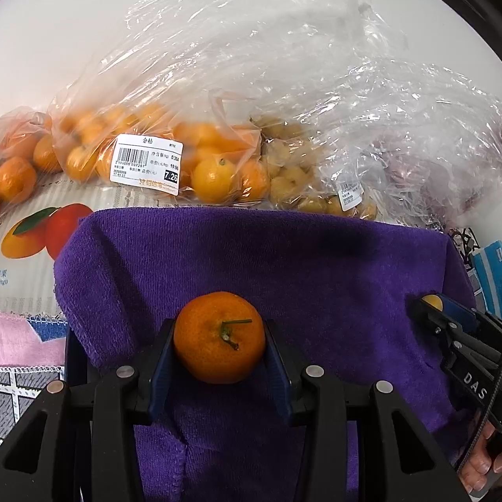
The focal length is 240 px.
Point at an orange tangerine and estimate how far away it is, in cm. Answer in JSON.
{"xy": [219, 347], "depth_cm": 8.8}
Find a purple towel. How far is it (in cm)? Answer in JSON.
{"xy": [302, 267], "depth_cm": 14.7}
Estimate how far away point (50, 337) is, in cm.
11.2
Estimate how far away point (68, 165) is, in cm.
15.4
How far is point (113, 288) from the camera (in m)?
0.108
